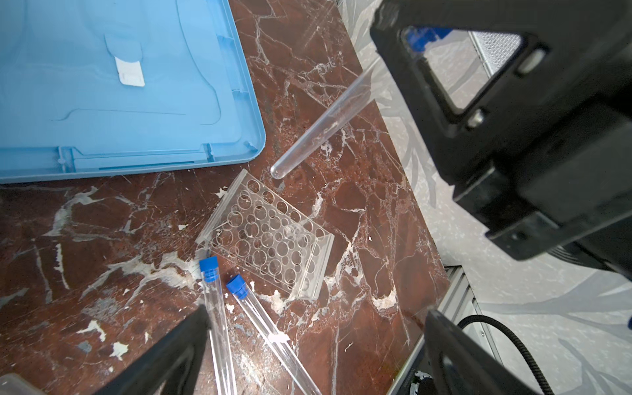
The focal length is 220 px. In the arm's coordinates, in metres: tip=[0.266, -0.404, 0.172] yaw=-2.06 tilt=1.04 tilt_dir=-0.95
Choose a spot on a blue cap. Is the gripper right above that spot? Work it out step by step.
Blue cap: at (235, 285)
Going straight down, the gripper lands at: (210, 313)
Gap right in the image ≈ 0.016 m
Gap up in the image ≈ 0.022 m
Image right, in the arm's axes = (cos(yaw), sin(yaw)) = (cos(-2.06), sin(-2.06)) = (-0.470, -0.883)
Image up, in the arm's axes = (-sin(yaw), cos(yaw)) = (0.883, -0.470)
Move = gap right * image right + gap up * image up = 0.016 * (-0.470, -0.883) + 0.022 * (0.883, -0.470) = (0.012, -0.024) m
Goal = tip + move = (0.266, -0.404) + (0.012, -0.024) = (0.278, -0.428) m
Length of the move = sqrt(0.012^2 + (-0.024)^2) = 0.027 m
Lined up (within 0.02 m)? 0.027 >= 0.02, so no
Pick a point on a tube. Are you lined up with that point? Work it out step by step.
Tube: at (275, 338)
Going straight down, the gripper lands at: (210, 313)
Gap right in the image ≈ 0.070 m
Gap up in the image ≈ -0.024 m
Image right, in the arm's axes = (cos(yaw), sin(yaw)) = (cos(-2.06), sin(-2.06)) = (-0.470, -0.883)
Image up, in the arm's axes = (-sin(yaw), cos(yaw)) = (0.883, -0.470)
Move = gap right * image right + gap up * image up = 0.070 * (-0.470, -0.883) + (-0.024) * (0.883, -0.470) = (-0.054, -0.051) m
Goal = tip + move = (0.266, -0.404) + (-0.054, -0.051) = (0.212, -0.455) m
Length of the move = sqrt((-0.054)^2 + (-0.051)^2) = 0.074 m
Lined up (within 0.02 m)? 0.074 >= 0.02, so no
